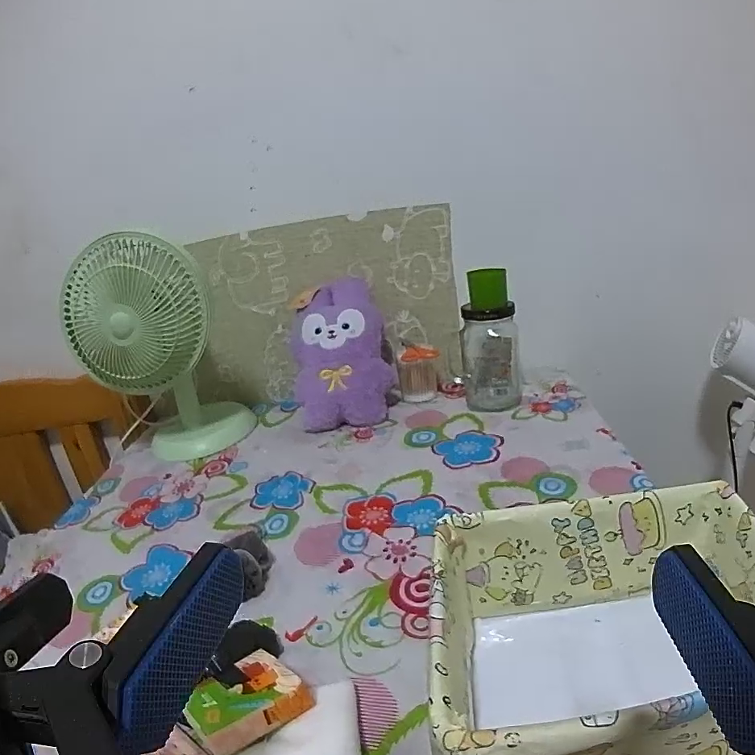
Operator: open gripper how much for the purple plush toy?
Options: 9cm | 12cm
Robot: 12cm
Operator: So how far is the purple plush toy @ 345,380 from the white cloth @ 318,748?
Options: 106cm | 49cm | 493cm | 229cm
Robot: 49cm
